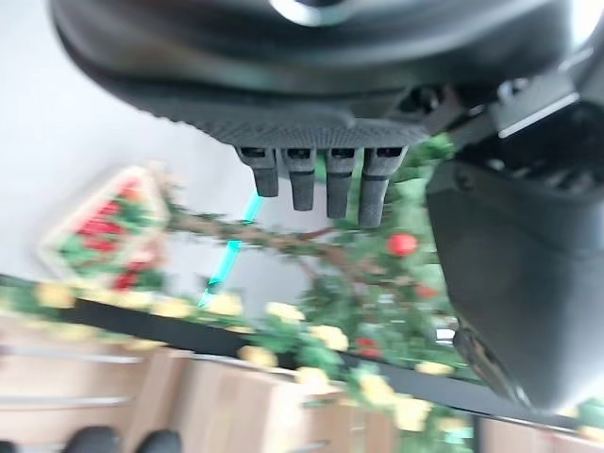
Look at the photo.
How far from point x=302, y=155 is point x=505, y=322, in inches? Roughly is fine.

4 inches

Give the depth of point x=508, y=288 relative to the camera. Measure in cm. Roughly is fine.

7 centimetres

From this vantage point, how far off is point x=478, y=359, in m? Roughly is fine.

0.10 metres

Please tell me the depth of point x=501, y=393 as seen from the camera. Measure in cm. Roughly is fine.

10 centimetres

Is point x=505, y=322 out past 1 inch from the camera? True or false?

True

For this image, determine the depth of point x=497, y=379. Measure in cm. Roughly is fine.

9 centimetres

